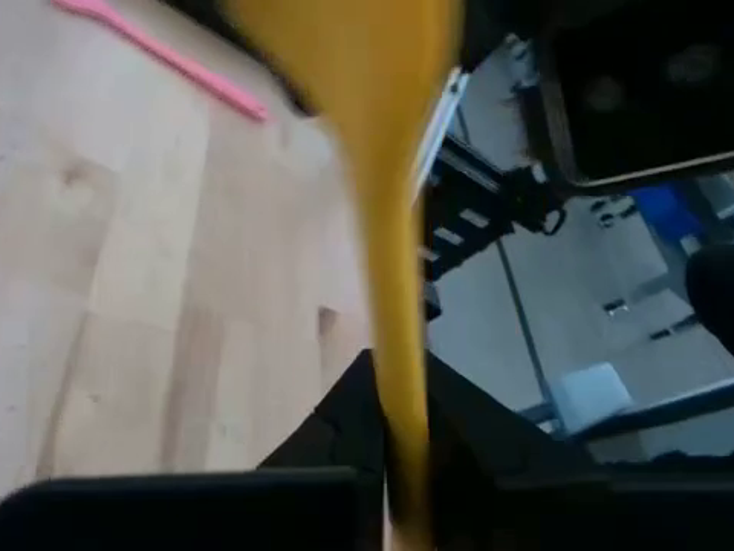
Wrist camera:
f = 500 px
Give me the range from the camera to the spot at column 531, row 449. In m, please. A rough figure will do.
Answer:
0.06 m
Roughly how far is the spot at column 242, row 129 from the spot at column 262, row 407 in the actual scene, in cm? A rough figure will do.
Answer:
22 cm
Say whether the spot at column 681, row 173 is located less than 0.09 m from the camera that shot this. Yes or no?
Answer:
no
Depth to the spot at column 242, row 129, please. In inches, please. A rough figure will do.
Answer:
15 in
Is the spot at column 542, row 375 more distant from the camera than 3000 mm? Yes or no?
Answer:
no
